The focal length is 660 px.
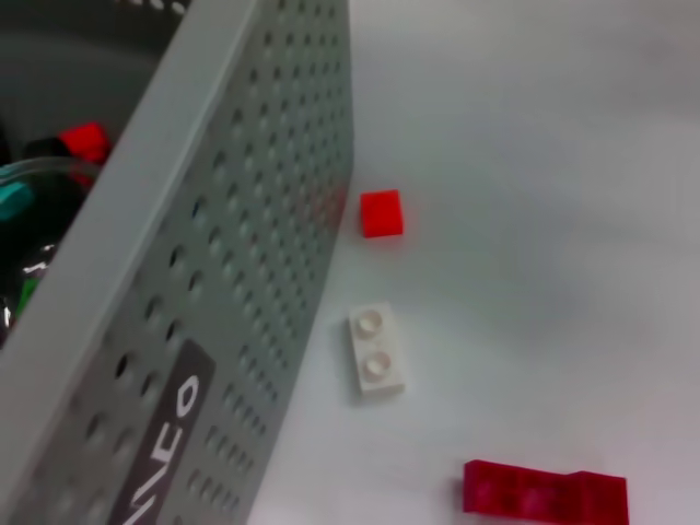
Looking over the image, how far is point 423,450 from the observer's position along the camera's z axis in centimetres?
22.7

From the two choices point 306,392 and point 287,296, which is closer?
point 287,296

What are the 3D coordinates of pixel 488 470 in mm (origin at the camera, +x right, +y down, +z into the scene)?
(46, 65, 212)

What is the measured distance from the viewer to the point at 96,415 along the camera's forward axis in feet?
0.335

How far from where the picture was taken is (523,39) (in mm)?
306

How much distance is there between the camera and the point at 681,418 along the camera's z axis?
22.6 cm

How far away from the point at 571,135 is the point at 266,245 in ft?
0.568

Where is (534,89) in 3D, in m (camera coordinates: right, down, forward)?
(0.084, -0.078, 0.294)

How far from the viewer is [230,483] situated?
0.577 ft

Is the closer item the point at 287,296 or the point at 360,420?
the point at 287,296

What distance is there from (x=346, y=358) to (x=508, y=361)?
0.058 m

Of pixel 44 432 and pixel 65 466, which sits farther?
pixel 65 466

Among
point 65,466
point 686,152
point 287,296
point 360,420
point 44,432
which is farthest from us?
point 686,152

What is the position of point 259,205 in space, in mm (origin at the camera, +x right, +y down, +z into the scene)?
(-19, -14, 151)

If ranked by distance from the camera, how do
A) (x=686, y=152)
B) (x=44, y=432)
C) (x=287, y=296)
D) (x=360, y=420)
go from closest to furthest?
(x=44, y=432) → (x=287, y=296) → (x=360, y=420) → (x=686, y=152)

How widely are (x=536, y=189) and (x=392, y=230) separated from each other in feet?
0.204

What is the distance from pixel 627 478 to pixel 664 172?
124mm

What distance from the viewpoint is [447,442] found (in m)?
0.227

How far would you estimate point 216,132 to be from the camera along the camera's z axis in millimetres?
121

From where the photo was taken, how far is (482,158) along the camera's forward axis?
28.0 cm

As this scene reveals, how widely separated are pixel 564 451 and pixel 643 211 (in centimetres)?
10.2

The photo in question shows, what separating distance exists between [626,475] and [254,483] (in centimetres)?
12.0

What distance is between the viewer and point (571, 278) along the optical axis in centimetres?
25.2
